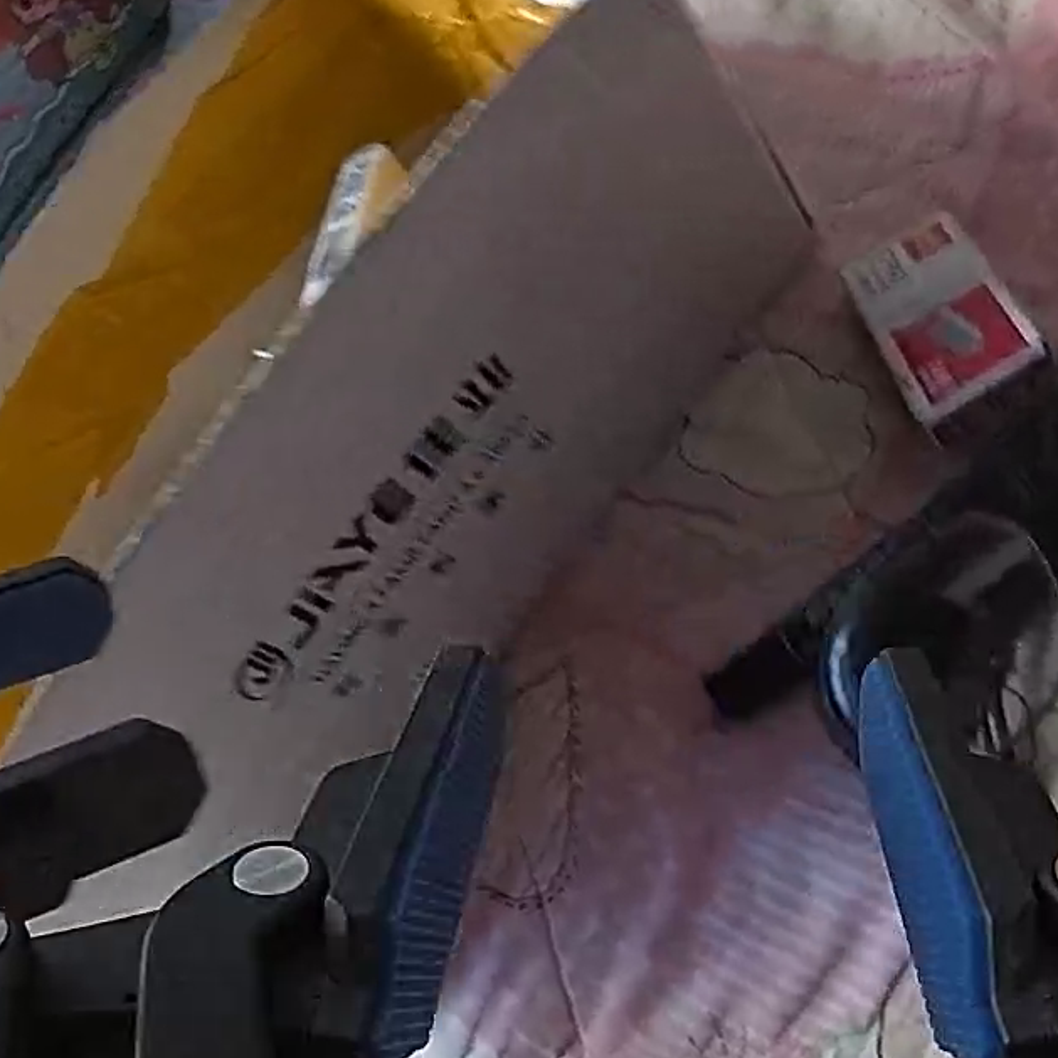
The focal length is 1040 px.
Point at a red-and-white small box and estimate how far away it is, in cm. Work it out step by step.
Location: (952, 332)
Edges: (882, 354), (995, 277)
Apparent size = sqrt((995 - 882)**2 + (354 - 277)**2) = 137 px
Real size ~ 3.6 cm
Depth = focal length * real size / apparent size = 1040 * 3.6 / 137 = 27.3 cm
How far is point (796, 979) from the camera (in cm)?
21.0
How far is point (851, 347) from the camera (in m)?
0.30
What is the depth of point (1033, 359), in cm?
24.2
